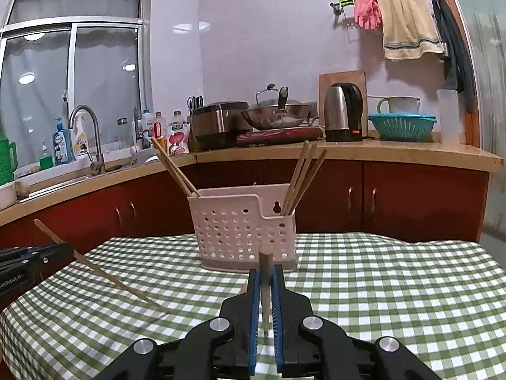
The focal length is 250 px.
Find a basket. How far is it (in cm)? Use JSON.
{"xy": [232, 218], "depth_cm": 40.7}
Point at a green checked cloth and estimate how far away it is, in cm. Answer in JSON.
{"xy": [443, 298], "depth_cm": 28.4}
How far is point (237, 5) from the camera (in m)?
1.240
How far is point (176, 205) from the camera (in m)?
1.002
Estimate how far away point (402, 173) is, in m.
0.576
